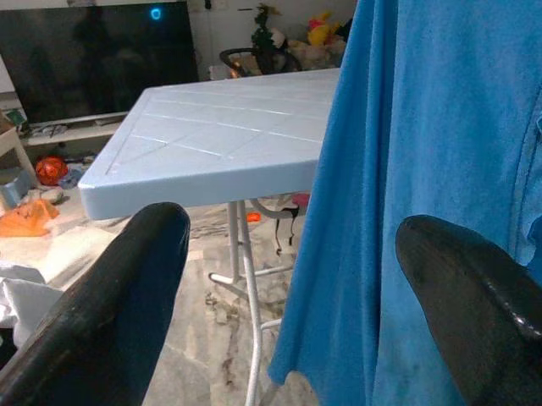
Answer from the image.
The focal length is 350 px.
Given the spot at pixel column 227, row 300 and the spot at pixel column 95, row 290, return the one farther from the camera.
the spot at pixel column 227, row 300
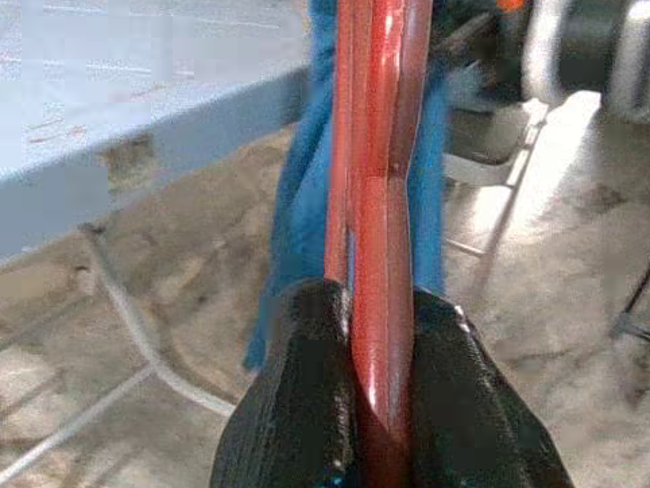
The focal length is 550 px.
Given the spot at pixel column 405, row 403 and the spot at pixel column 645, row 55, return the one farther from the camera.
the spot at pixel column 645, row 55
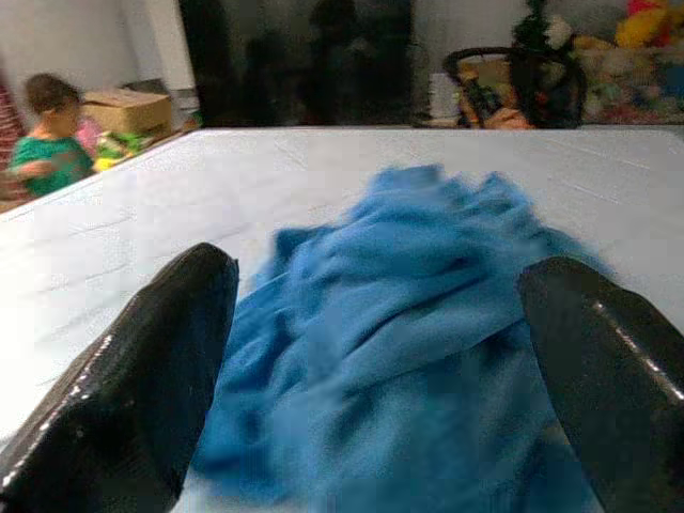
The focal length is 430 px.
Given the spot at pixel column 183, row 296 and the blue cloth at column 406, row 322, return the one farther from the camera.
the blue cloth at column 406, row 322
